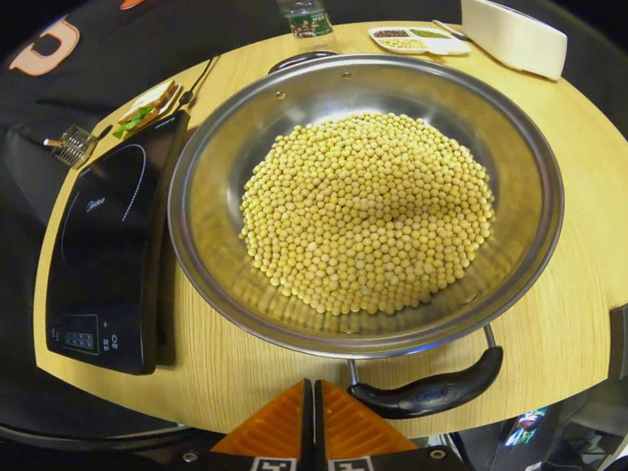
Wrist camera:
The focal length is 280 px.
the point at (153,215)-the point at (394,238) closer to camera: the point at (394,238)
the point at (396,97)-the point at (337,461) closer to camera: the point at (337,461)
the point at (215,79)-the point at (120,395) closer to camera: the point at (120,395)
Distance (the point at (394,238), the point at (337,461)): 16.0 centimeters
